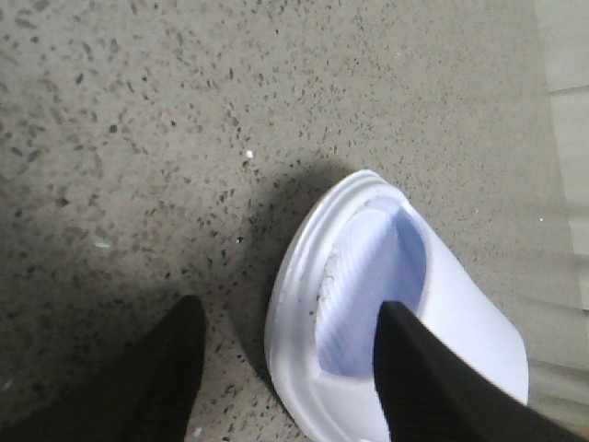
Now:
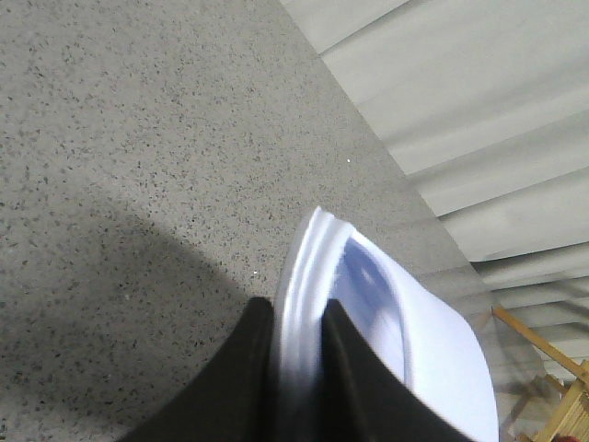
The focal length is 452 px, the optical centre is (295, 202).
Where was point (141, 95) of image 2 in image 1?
[423, 83]
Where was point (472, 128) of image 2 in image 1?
out of view
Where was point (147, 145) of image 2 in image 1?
[413, 140]
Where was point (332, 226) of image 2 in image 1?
moved
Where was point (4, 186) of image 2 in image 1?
[306, 143]
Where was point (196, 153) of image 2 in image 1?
[443, 164]
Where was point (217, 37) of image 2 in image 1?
[490, 42]
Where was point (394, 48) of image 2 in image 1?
out of view
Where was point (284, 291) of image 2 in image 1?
moved
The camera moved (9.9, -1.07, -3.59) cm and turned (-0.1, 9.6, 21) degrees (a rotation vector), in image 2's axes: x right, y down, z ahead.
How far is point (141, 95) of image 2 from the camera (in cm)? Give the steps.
Same point in image 1: (423, 83)
Lens distortion: small
Corrected for the turn = (423, 83) rotated by (0.1, -9.6, -21) degrees = (296, 61)
Disparity in x = 296 - 141 = 155 px
Pixels from centre = 296 - 295 = 1 px
Depth = (focal length * move right - pixels from centre * move ahead) / disparity = (452 * 9.9 - 1 * (-3.59)) / 155 = (4474.8 - (-3.59)) / 155 = 4478.39 / 155 = 28.9 cm
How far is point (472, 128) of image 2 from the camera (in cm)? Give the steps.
Same point in image 1: out of view, so can't triangulate
Depth ~ 62.1 cm
